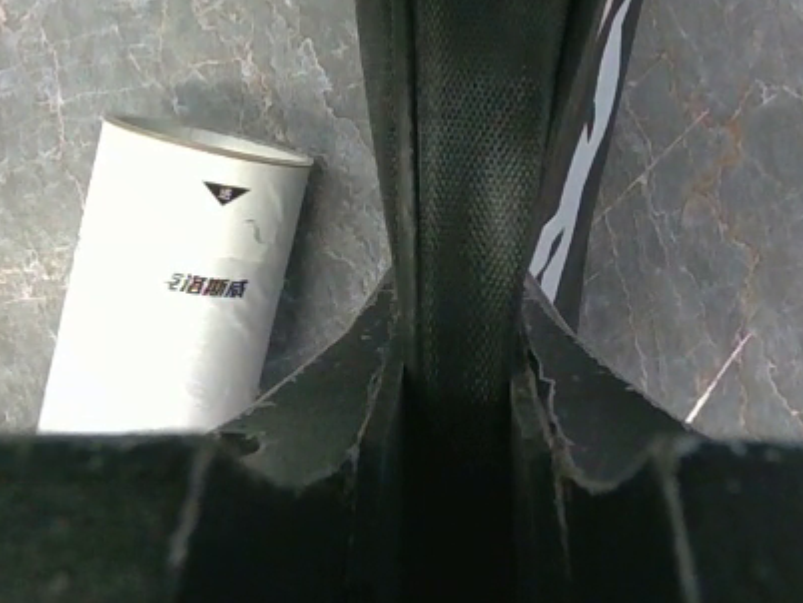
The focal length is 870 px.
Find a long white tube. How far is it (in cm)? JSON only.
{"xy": [194, 198], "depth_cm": 24.9}
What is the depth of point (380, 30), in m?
0.104
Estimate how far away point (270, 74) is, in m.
0.311
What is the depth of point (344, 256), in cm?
32.1
